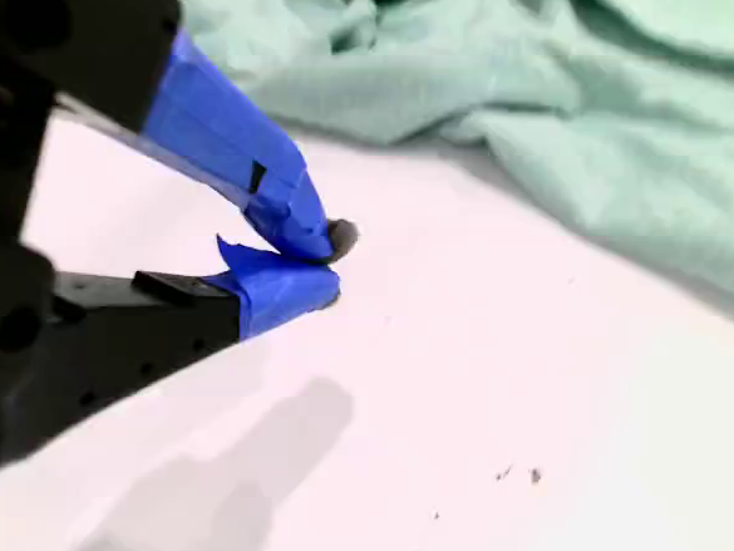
The camera is separated from the surface at (631, 202) by 166 mm.
Measured from the camera, the surface at (679, 439) is 129 mm away.
From where the picture was taken, the surface at (700, 490) is about 122 mm away.
Of the surface at (198, 191) and the surface at (673, 256), the more distant from the viewpoint is the surface at (198, 191).
